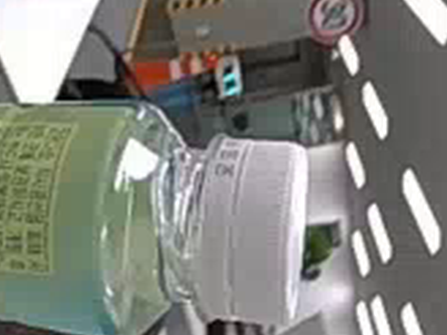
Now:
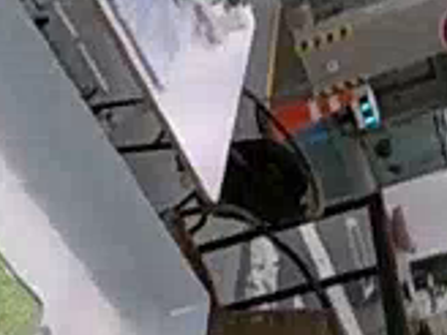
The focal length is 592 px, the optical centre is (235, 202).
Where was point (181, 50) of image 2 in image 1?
out of view
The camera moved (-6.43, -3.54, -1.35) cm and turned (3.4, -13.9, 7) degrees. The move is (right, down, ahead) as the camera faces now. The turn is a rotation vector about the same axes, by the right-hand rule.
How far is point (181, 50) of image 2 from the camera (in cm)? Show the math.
Same point in image 1: out of view, so can't triangulate
Depth by eye: about 126.4 cm
